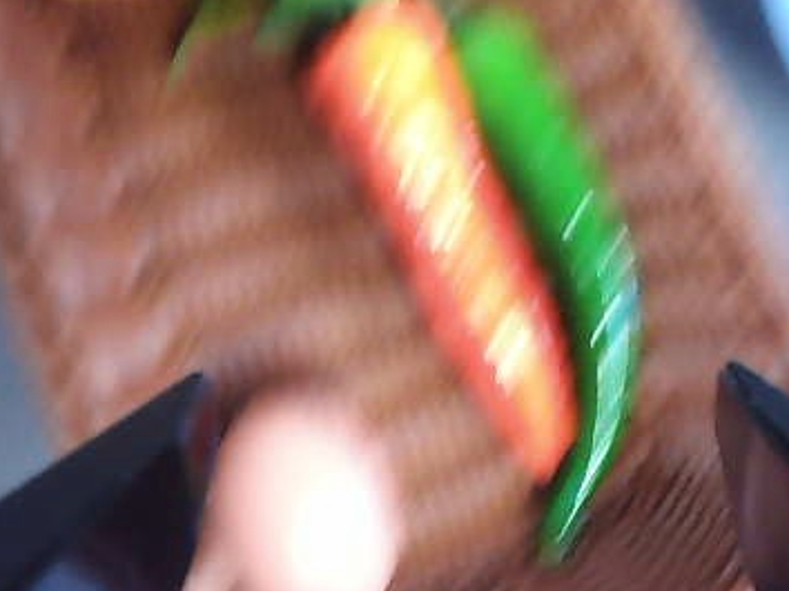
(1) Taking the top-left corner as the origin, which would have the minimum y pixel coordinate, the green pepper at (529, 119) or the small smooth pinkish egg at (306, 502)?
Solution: the green pepper
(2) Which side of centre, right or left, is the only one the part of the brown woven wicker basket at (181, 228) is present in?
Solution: left
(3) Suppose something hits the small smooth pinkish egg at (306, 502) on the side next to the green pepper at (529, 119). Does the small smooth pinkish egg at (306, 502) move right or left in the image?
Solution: left
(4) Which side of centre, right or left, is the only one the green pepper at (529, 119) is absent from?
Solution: left
